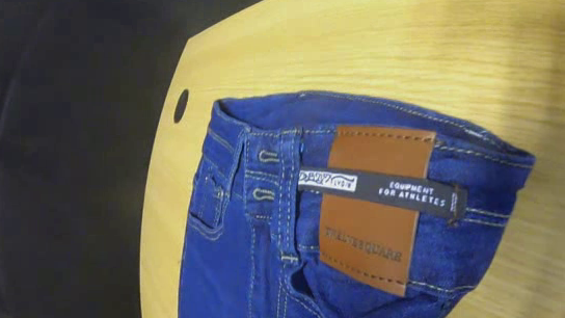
The depth of the point at x=408, y=71 is 15.0 centimeters.
Along the camera's viewing axis, the point at x=545, y=306 is 7.5 centimeters out.
The distance between the lens and the point at x=182, y=272 is 32.3 centimeters.
The depth of the point at x=564, y=80 is 8.7 centimeters.
The point at x=163, y=276 has a depth from the camera of 40.5 centimeters.
From the camera, the point at x=138, y=48 is more distant than the point at x=331, y=20 by 23.8 centimeters.
Between the point at x=564, y=80 and the point at x=331, y=20, the distance is 16.2 centimeters.
